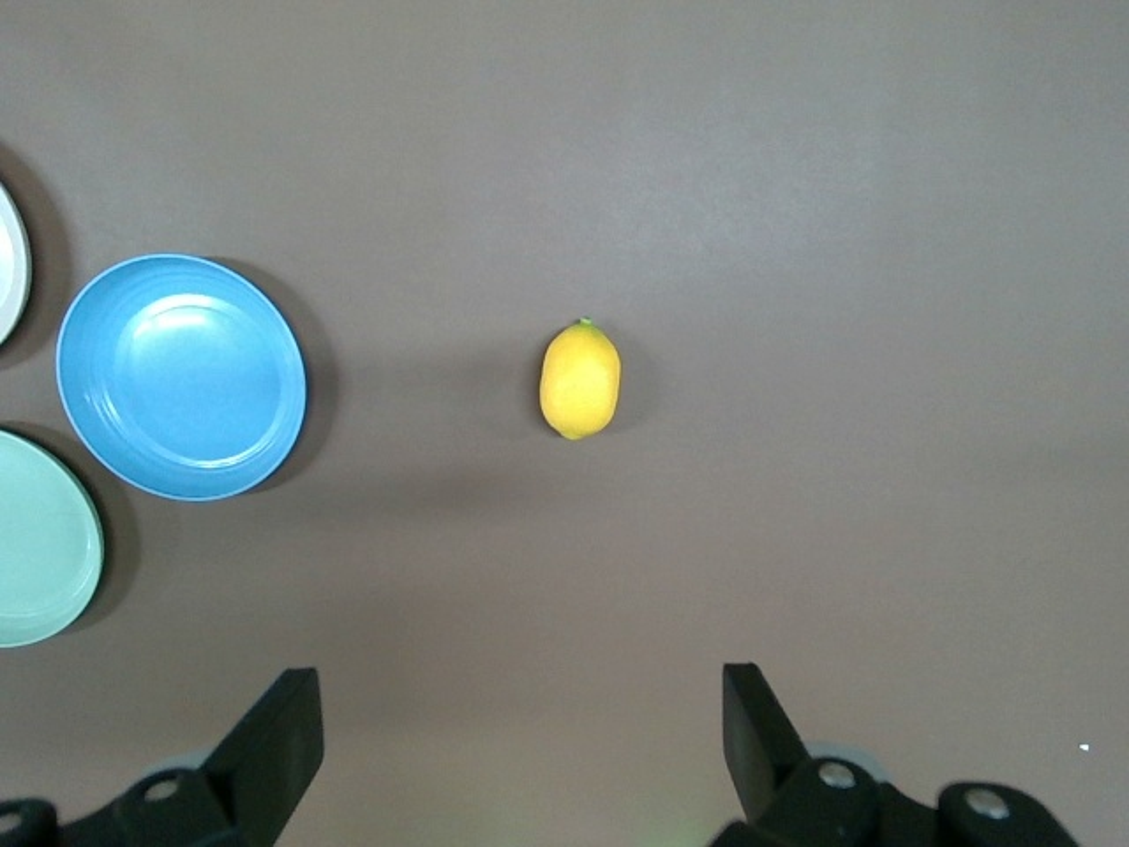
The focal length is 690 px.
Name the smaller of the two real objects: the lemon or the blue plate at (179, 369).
the lemon
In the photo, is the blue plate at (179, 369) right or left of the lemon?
left
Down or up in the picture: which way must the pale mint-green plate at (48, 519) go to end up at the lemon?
up
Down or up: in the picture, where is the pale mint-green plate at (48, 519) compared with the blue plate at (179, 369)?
down
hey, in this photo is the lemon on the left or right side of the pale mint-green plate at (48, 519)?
right
